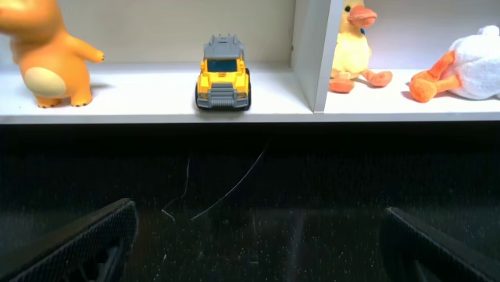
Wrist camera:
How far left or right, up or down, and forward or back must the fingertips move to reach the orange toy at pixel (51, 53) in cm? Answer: 22.2 centimeters left, 3.8 centimeters up, 20.0 centimeters forward
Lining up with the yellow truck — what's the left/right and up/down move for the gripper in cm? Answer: 3.5 centimeters left, 0.1 centimeters up
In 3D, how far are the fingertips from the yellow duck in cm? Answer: ~32.2 centimeters
